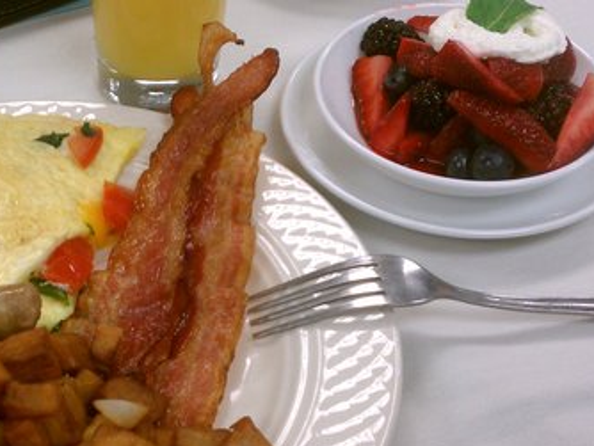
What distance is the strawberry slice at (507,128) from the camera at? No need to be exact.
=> It's 517 mm away.
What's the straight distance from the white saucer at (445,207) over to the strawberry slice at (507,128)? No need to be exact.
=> Roughly 39 mm in a straight line.
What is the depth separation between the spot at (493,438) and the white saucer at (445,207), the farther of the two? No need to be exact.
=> The white saucer at (445,207) is 72 mm farther back.
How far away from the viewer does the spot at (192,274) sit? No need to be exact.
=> 499 mm from the camera.
